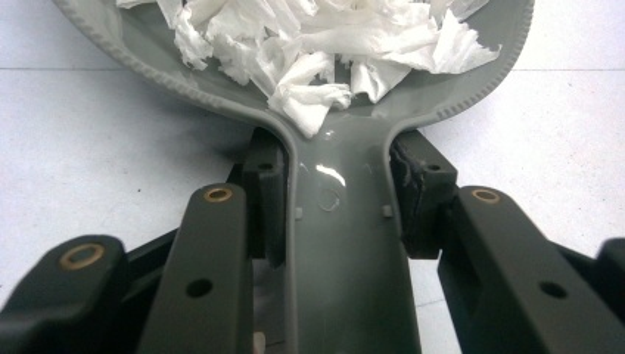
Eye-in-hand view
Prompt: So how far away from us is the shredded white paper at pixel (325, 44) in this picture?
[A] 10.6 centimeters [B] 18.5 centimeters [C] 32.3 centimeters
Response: [A]

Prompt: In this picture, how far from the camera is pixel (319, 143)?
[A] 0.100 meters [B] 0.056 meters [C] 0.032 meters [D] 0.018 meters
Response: [A]

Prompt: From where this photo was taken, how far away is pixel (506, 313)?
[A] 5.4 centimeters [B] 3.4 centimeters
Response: [A]

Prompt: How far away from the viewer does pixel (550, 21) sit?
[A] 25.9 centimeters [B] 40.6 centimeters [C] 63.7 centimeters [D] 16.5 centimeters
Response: [D]

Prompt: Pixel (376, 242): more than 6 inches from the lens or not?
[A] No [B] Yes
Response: [A]

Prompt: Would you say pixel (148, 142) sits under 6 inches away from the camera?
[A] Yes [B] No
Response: [A]

